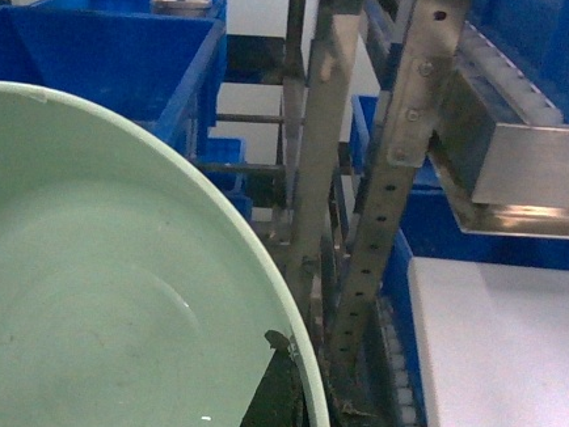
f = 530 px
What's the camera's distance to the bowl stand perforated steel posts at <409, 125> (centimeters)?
55.8 centimeters
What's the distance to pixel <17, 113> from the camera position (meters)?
0.084 meters
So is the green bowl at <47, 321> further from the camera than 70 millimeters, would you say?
yes
